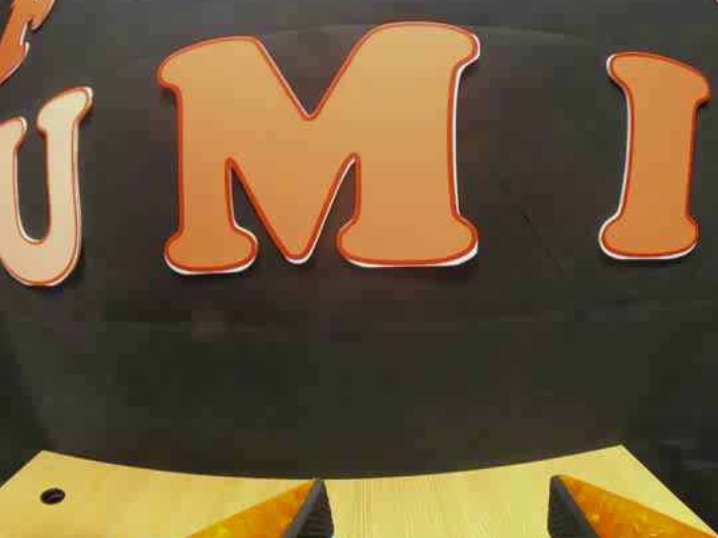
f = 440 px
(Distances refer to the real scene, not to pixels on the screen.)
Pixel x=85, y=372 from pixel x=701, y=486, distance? Going straight from pixel x=85, y=372 to pixel x=701, y=486 covers 109.6 centimeters.
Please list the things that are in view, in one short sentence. In view are cut-out letters, a black backdrop, a light wooden surface and two gripper fingers with orange parts.
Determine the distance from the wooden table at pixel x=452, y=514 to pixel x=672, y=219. As the crow flies, the wooden table at pixel x=452, y=514 to pixel x=672, y=219 is 52.8 centimeters.
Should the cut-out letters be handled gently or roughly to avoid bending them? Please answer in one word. Gently.
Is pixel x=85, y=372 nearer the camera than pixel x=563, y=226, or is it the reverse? Weighing pixel x=85, y=372 against pixel x=563, y=226 for camera distance, the nearer is pixel x=563, y=226.
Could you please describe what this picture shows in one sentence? The picture shows large orange and cream cut-out letters on a black backdrop behind a light wooden surface, with the tips of a gripper at the bottom edge.
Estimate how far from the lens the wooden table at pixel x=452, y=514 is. In this image, the depth of the wooden table at pixel x=452, y=514 is roughly 45.6 centimeters.
